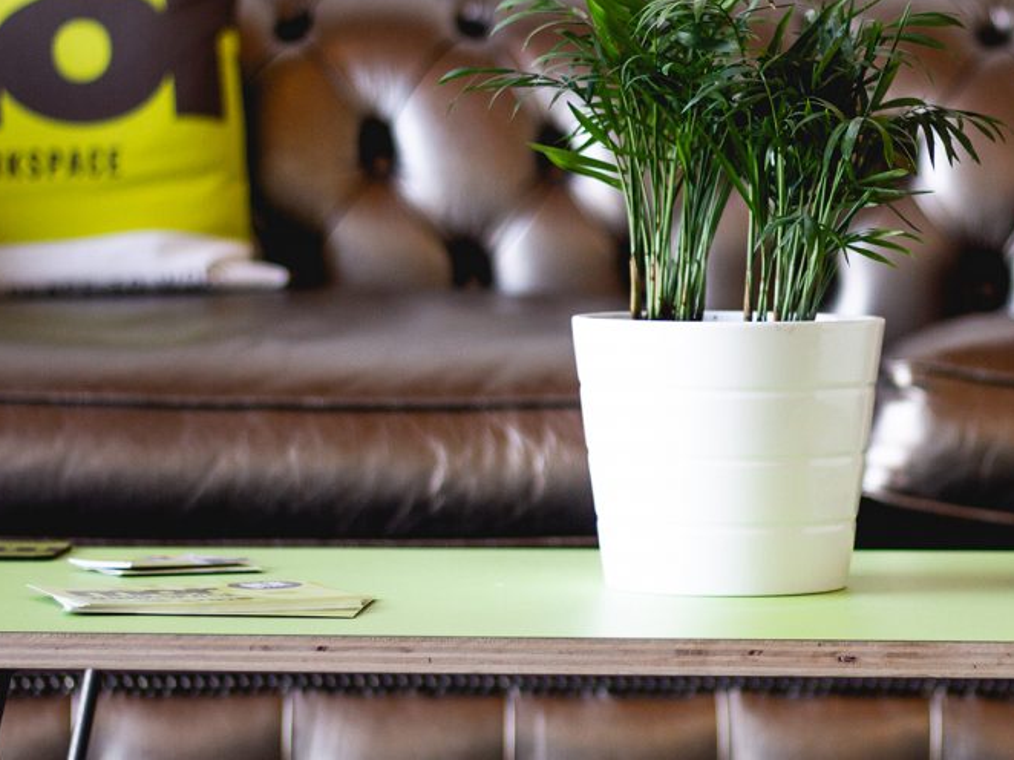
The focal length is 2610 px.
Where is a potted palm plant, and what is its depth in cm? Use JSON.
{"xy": [801, 172], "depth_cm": 142.6}
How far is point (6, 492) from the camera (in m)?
1.896
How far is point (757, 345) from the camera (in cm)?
139.5
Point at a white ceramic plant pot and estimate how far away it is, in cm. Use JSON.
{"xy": [728, 448], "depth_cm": 140.5}
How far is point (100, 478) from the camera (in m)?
1.900
